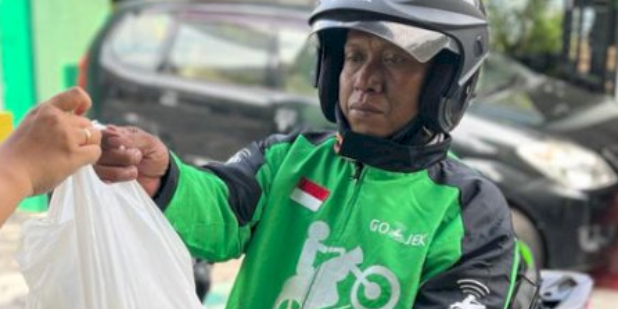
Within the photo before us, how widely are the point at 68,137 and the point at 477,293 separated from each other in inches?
31.6

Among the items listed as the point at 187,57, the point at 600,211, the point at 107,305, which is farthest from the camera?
the point at 187,57

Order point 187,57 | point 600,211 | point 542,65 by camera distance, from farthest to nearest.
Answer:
point 542,65
point 187,57
point 600,211

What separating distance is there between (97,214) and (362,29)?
1.95ft

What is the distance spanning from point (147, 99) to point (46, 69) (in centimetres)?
131

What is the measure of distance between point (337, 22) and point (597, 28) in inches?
233

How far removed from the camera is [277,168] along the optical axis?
1764mm

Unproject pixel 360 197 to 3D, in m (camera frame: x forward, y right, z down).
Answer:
(1.62, 0.09, 0.08)

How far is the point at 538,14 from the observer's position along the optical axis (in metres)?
9.40

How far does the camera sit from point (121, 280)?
127cm

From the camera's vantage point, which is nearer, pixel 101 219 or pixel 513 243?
pixel 101 219

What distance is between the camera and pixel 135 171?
1.38 m

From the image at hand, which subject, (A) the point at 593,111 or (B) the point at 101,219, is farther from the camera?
(A) the point at 593,111

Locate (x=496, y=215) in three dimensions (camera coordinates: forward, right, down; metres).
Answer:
(1.62, 0.34, 0.11)

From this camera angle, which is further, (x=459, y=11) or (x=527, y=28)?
(x=527, y=28)

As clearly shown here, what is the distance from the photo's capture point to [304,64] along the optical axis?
528 centimetres

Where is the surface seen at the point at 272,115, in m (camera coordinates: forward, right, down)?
(5.25, -0.22, -0.23)

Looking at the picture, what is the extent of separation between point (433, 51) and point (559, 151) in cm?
344

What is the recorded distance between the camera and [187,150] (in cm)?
556

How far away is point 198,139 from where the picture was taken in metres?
5.51

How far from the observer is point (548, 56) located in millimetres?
8496

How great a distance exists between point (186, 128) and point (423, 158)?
159 inches

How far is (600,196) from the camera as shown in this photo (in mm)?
4800
